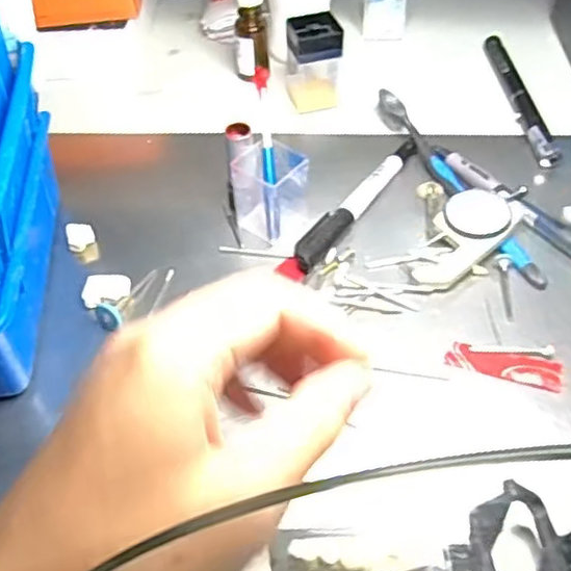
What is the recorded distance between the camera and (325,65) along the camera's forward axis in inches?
20.09

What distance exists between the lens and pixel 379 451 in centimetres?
31.5

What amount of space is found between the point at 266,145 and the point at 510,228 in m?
0.15

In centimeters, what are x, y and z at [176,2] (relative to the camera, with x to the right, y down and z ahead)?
(-10.1, -26.3, 61.4)

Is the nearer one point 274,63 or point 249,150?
point 249,150

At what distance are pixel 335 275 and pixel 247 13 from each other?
0.23 meters

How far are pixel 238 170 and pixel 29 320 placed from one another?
0.467 feet

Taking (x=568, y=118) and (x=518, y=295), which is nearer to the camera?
(x=518, y=295)

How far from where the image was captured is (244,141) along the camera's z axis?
389mm

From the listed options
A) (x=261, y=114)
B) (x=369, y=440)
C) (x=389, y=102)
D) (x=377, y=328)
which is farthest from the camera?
(x=261, y=114)

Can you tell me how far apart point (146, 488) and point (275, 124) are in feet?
1.26

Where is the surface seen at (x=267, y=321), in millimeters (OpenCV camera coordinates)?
(-6, 11, 211)

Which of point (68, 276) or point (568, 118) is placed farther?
point (568, 118)

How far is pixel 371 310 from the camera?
37.3cm

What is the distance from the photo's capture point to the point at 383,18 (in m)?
0.54

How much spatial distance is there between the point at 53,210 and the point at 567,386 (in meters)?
0.30

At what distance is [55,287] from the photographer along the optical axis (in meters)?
0.39

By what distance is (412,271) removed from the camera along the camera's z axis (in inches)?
15.07

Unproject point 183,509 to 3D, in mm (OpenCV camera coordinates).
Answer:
(-27, 58, 178)

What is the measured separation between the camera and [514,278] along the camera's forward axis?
38.5cm

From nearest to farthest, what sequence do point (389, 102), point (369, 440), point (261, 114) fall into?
point (369, 440) < point (389, 102) < point (261, 114)

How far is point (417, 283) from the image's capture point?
0.38 meters

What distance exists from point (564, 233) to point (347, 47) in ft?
0.93
